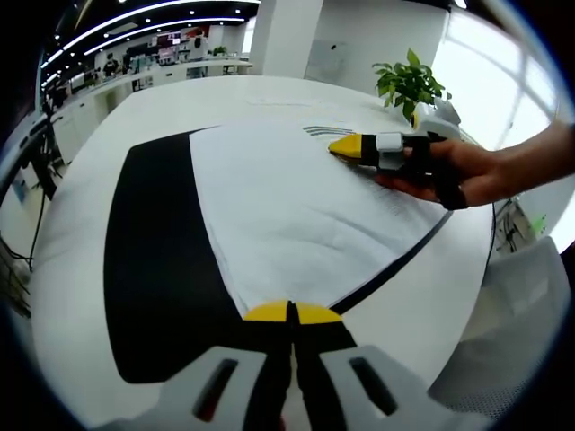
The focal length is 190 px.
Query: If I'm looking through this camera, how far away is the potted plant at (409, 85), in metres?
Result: About 0.560 metres from the camera.
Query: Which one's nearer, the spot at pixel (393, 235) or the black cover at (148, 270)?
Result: It's the black cover at (148, 270).
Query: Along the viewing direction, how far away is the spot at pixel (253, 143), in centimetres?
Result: The spot at pixel (253, 143) sits about 25.4 centimetres away.
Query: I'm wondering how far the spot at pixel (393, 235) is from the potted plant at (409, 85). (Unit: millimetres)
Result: Just about 820 millimetres.
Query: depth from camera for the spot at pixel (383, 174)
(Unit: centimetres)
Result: Roughly 21.8 centimetres from the viewpoint.
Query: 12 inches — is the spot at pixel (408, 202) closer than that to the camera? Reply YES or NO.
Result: YES
